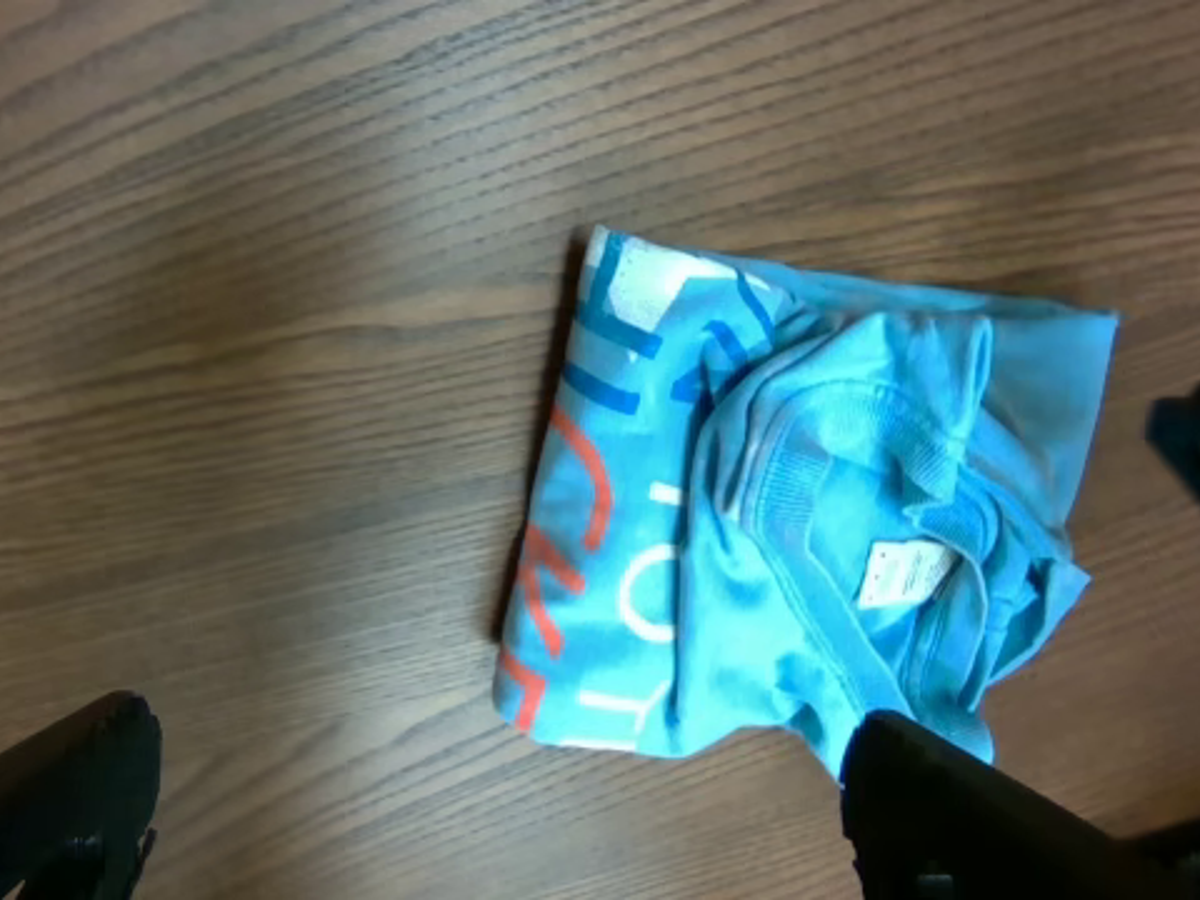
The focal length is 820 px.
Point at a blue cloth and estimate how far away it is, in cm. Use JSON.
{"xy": [796, 571], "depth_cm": 29.9}
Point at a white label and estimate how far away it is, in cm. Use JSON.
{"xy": [908, 563], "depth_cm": 31.7}
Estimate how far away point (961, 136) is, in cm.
30.5
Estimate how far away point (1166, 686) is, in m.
0.410
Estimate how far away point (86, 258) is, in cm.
26.9
